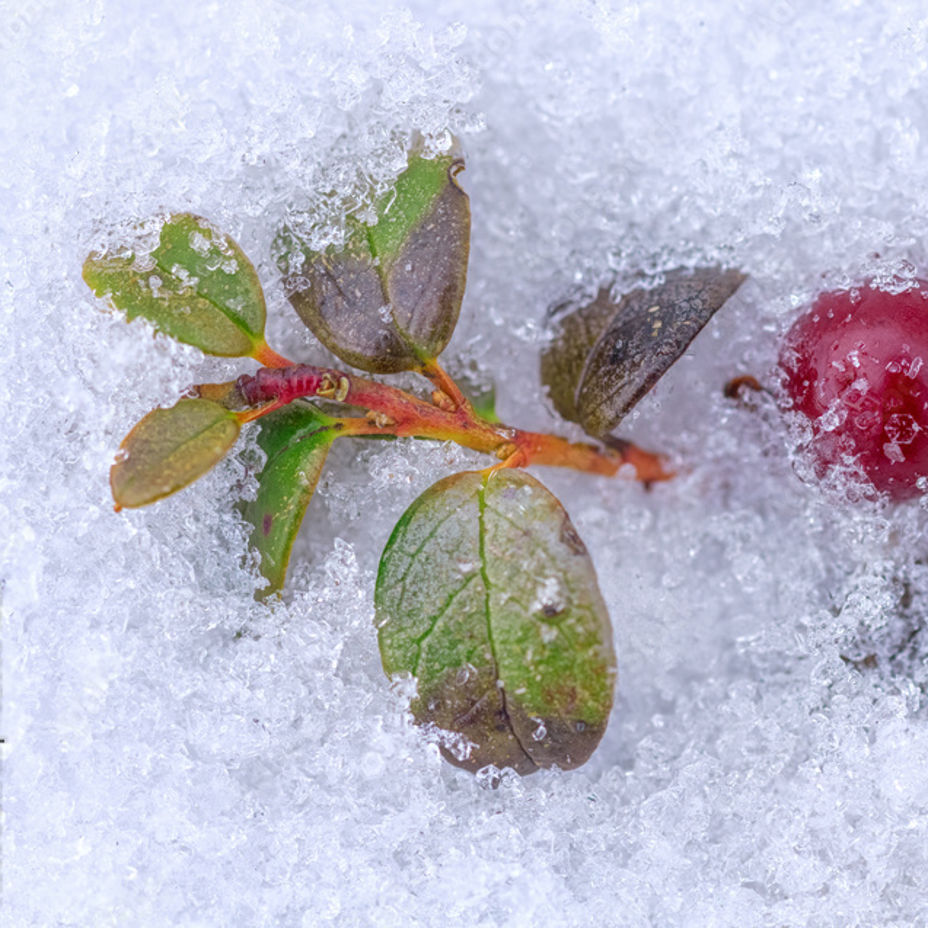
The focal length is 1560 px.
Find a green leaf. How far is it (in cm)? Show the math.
Pixel: (498, 624)
Edge pixels: (449, 478), (545, 767)
Apparent span = √((545 - 449)² + (767 - 478)²) = 305 px
Actual span ≈ 1.2 cm
Distance = focal length × actual span / apparent span = 1560 × 1.2 / 305 = 6.1 cm
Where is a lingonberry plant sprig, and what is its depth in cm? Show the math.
Pixel: (462, 532)
Edge pixels: (194, 217), (614, 672)
Apparent span = √((614 - 194)² + (672 - 217)²) = 619 px
Actual span ≈ 2.4 cm
Distance = focal length × actual span / apparent span = 1560 × 2.4 / 619 = 6.0 cm
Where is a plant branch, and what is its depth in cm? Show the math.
Pixel: (430, 421)
Edge pixels: (198, 386), (670, 474)
Apparent span = √((670 - 198)² + (474 - 386)²) = 480 px
Actual span ≈ 1.9 cm
Distance = focal length × actual span / apparent span = 1560 × 1.9 / 480 = 6.2 cm
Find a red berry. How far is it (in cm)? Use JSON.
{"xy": [889, 378], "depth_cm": 6.2}
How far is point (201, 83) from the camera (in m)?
0.065
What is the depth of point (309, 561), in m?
0.065
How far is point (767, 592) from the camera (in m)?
0.069
